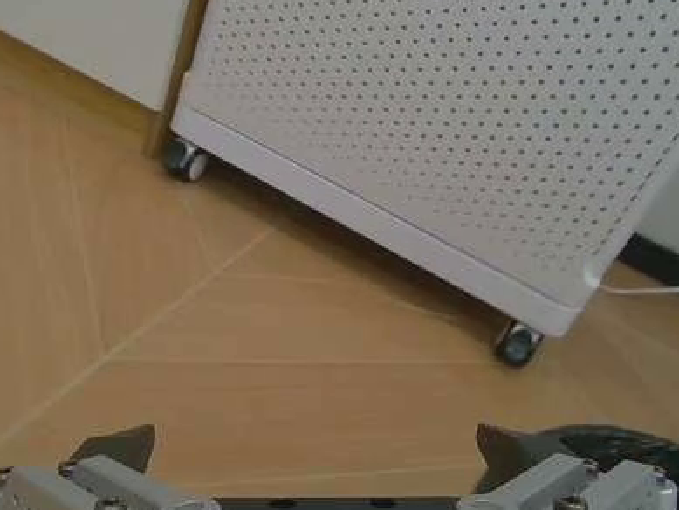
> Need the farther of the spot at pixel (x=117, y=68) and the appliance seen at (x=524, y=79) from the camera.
The spot at pixel (x=117, y=68), I'd say.
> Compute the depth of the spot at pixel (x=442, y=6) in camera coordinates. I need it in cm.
Depth: 70.0 centimetres.
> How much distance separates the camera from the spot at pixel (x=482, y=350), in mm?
Approximately 828 millimetres.
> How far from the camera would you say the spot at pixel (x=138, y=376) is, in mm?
It's about 583 millimetres away.
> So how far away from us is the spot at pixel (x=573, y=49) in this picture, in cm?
67.6 centimetres.
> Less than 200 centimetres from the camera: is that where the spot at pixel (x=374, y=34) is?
Yep.
